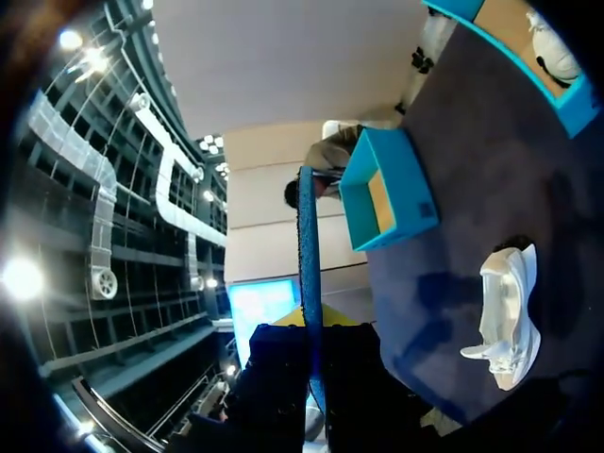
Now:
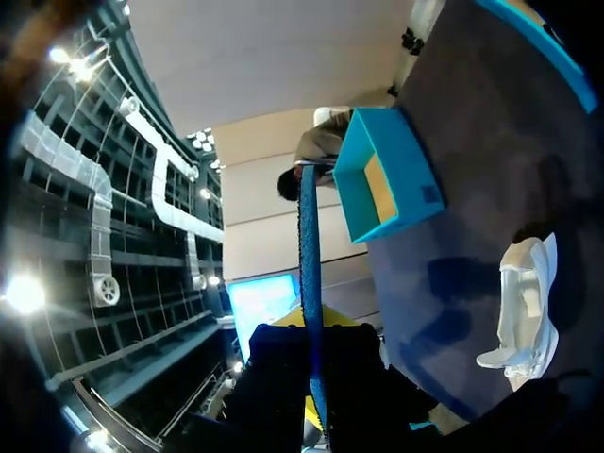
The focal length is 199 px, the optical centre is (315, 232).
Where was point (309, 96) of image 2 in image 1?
[319, 110]
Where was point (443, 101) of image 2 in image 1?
[443, 125]
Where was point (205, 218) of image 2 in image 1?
[206, 220]
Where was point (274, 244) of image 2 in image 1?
[275, 251]
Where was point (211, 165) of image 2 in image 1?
[217, 168]
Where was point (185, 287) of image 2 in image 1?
[182, 287]
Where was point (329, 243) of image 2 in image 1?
[330, 251]
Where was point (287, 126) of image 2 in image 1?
[295, 136]
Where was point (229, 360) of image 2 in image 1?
[222, 362]
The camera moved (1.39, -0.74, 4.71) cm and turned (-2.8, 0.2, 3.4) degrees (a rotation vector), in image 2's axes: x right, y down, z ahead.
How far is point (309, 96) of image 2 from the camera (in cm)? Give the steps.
In image 1: (319, 110)
Lens distortion: too large to triangulate
Estimated depth ≈ 124.6 cm
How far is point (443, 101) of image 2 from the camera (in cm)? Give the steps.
In image 1: (443, 125)
Lens distortion: too large to triangulate
Estimated depth ≈ 29.1 cm
